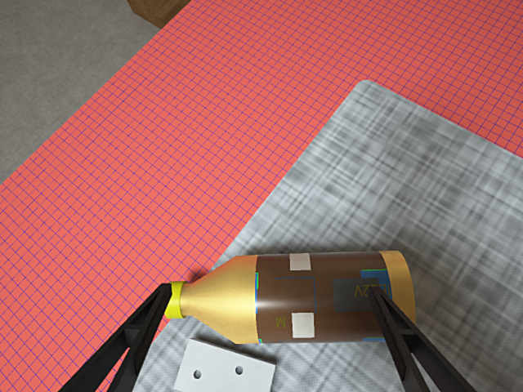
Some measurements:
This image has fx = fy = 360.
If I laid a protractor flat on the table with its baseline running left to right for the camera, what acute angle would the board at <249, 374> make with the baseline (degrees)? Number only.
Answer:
15
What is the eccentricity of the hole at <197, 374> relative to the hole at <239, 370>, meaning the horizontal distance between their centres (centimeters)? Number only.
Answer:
3
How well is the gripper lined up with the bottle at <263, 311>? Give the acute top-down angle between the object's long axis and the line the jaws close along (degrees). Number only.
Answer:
2
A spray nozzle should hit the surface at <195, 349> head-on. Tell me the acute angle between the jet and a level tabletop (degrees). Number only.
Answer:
90
